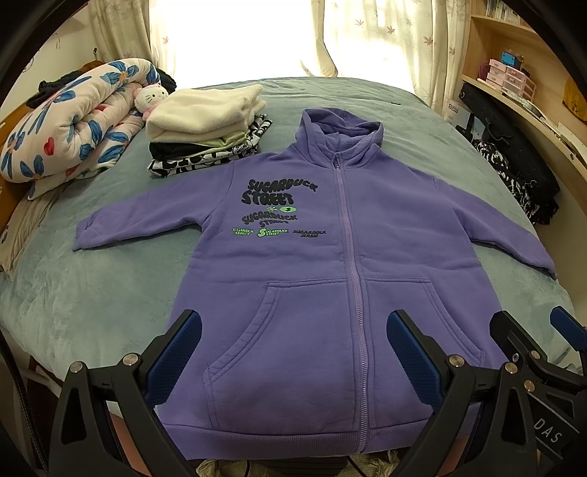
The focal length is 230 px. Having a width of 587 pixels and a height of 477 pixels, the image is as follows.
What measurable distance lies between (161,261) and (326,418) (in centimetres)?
32.5

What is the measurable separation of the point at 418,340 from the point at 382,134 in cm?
58.5

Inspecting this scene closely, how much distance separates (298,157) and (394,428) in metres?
0.509

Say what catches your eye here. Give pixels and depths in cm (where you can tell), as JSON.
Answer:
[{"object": "blue-grey bed", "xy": [110, 286], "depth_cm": 29.3}, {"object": "purple zip hoodie", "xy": [312, 235], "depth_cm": 34.6}, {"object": "white plush toy", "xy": [150, 99], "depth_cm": 64.0}, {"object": "rolled floral quilt", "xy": [70, 128]}]

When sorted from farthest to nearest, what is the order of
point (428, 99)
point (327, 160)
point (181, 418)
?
point (428, 99) → point (327, 160) → point (181, 418)

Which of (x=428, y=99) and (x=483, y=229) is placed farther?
(x=428, y=99)

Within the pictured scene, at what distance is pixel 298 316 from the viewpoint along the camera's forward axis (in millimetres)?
257

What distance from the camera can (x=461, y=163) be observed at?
1.671 feet

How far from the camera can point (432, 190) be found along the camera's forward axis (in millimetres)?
418

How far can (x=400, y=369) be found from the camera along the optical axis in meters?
0.204

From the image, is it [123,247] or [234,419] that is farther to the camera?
[123,247]

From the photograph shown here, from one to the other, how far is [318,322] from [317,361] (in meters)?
0.048

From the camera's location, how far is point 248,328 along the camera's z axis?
247 millimetres

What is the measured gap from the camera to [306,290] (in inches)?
11.06

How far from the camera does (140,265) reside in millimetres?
323

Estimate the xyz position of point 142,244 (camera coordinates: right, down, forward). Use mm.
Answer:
(-275, -9, 350)

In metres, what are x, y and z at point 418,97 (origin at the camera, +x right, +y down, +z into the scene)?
(0.686, -0.832, 0.888)

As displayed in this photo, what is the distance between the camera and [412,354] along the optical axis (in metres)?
0.079
